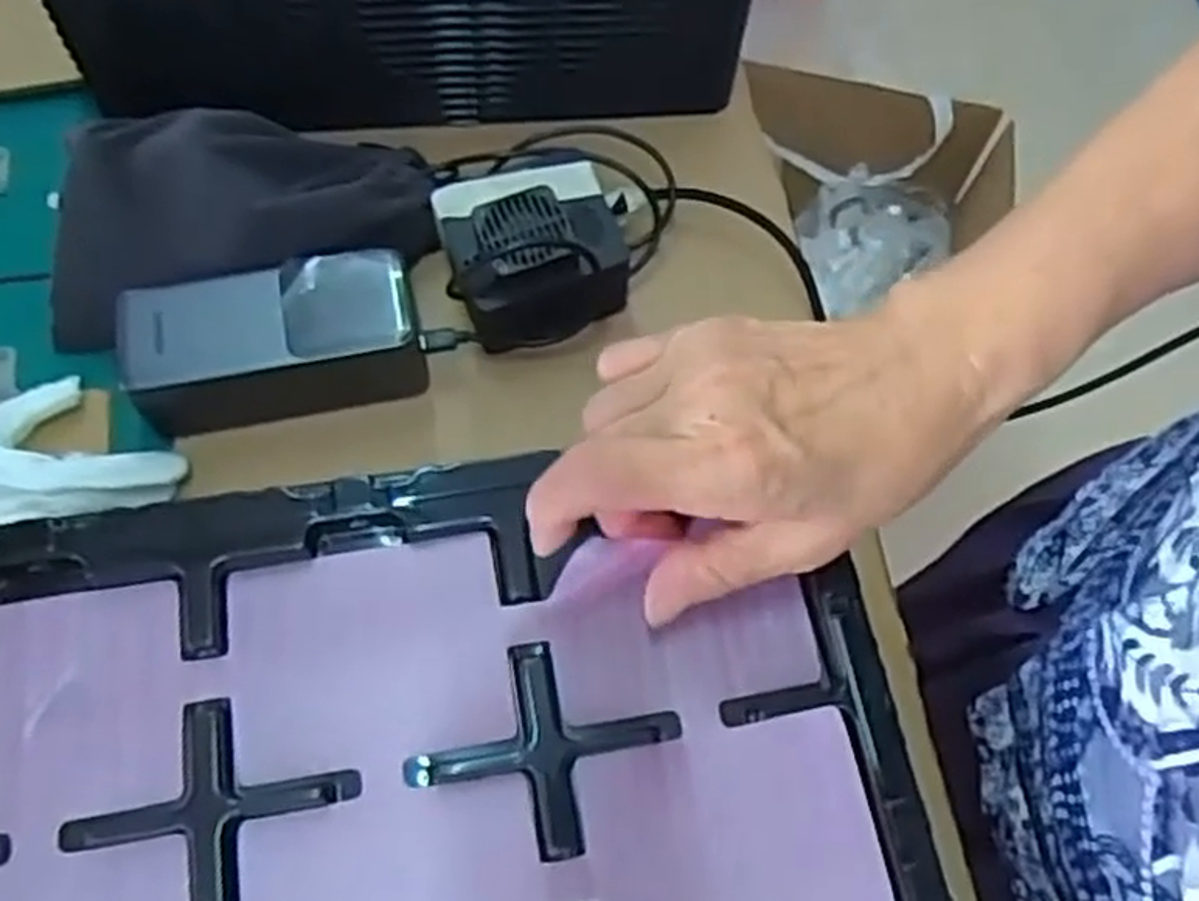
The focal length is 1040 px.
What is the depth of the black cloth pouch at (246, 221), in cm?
49.9
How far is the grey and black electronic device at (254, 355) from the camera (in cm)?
48.5
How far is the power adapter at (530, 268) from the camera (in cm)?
50.1
